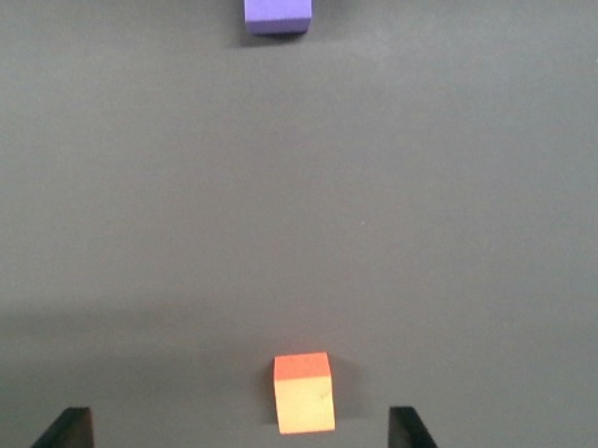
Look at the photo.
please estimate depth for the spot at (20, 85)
52.4 centimeters.

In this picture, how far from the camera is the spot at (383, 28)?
53.0 centimeters from the camera.

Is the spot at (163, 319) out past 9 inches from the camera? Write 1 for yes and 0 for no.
1

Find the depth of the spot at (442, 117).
Close to 54.7 centimeters.

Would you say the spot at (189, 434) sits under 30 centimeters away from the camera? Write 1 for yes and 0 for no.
0

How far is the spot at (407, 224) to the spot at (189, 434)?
36.0 centimeters or so.

